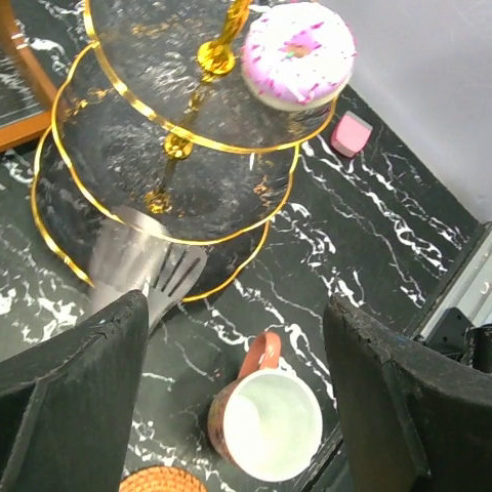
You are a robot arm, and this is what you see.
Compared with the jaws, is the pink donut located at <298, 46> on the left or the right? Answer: Right.
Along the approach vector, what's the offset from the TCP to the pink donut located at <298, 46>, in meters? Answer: 0.175 meters.
